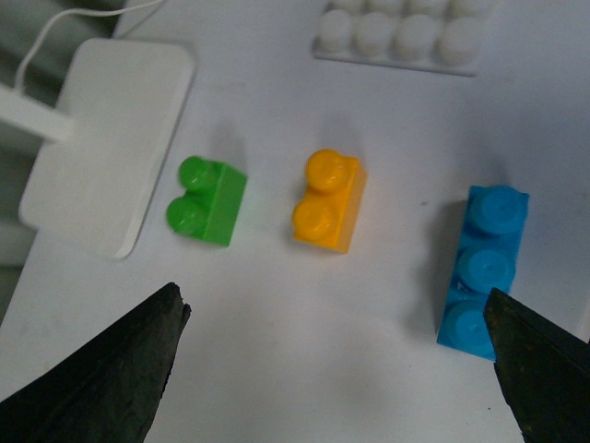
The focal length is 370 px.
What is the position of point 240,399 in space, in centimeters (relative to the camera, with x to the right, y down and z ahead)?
(-4.3, 13.5, 28.8)

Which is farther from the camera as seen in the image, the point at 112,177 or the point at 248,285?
the point at 112,177

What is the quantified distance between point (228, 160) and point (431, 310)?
20.8 cm

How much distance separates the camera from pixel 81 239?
0.361m

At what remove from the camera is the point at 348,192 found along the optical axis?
0.240 m

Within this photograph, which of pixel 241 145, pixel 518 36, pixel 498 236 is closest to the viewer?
pixel 498 236

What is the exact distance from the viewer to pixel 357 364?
0.848ft

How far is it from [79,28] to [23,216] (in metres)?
0.224

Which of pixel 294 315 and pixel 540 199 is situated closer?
pixel 540 199

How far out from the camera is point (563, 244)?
22.4cm

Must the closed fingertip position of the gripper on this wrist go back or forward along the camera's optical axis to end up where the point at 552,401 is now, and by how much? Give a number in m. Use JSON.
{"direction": "back", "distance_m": 0.025}

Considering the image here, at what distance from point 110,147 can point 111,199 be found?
2.20 inches

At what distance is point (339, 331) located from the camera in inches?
10.51

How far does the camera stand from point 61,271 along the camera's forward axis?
0.393 m

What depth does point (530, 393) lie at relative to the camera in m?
0.082

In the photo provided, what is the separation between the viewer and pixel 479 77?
26.0 cm

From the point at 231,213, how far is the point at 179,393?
0.521ft

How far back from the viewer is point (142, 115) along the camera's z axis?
35.8 cm

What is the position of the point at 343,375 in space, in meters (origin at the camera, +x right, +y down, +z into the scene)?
(0.035, 0.105, 0.261)

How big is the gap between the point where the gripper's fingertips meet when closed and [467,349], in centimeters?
12.4

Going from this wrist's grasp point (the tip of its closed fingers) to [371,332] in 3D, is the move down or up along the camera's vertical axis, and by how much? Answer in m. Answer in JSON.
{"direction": "down", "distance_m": 0.056}

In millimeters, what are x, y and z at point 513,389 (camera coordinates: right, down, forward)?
(53, 39, 88)

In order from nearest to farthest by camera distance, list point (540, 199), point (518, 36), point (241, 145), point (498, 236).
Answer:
point (498, 236) < point (540, 199) < point (518, 36) < point (241, 145)

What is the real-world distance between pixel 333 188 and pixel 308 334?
114 mm

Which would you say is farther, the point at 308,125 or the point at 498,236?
the point at 308,125

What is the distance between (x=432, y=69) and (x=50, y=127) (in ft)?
1.203

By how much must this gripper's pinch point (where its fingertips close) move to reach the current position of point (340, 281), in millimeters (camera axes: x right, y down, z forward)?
(24, 22, 171)
